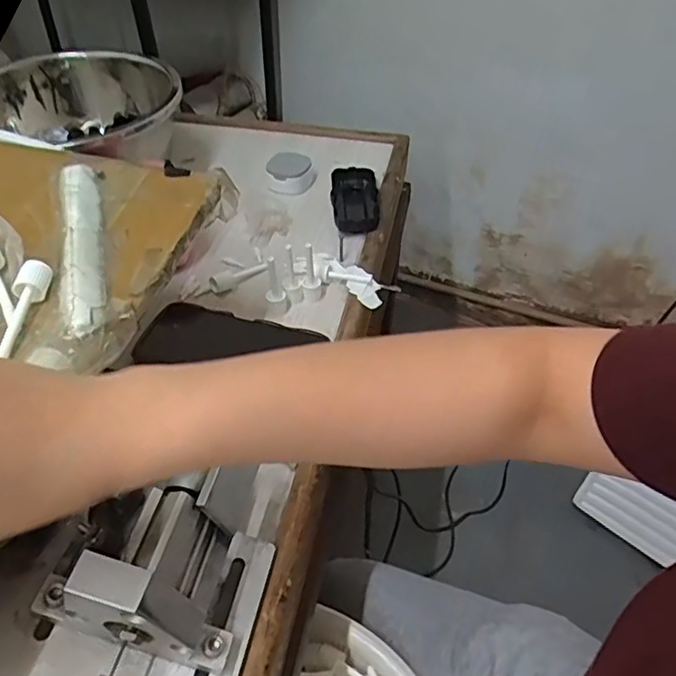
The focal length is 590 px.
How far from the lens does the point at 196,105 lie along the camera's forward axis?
1.455m

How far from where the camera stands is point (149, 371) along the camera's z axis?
25.5cm

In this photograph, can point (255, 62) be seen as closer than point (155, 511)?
No

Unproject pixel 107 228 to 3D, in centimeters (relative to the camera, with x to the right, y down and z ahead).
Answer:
(-16.3, -7.7, 41.7)

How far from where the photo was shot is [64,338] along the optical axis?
34.2 centimetres

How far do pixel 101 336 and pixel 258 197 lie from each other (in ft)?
1.258

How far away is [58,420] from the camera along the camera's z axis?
216 millimetres

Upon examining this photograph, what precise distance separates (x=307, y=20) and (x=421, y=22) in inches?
15.86

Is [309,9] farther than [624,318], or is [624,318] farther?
[624,318]

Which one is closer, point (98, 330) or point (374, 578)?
point (98, 330)

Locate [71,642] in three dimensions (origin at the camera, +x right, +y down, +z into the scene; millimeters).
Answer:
(-147, 168, 325)

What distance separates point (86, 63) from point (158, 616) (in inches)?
26.99

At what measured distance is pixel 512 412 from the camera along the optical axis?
282 millimetres

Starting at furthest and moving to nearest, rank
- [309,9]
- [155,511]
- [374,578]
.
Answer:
[309,9]
[374,578]
[155,511]

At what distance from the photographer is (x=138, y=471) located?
230 millimetres

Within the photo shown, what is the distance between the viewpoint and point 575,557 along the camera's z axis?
995mm

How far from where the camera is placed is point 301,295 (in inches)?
23.35

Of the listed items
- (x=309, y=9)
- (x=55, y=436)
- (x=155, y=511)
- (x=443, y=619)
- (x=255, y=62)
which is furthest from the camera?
(x=255, y=62)

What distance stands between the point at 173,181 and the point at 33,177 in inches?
4.49

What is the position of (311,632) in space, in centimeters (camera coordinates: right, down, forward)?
(-2.5, 27.3, 54.8)

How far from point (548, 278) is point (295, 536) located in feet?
4.093

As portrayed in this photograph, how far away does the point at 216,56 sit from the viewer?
150.8 centimetres

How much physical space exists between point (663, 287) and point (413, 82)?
2.368 feet
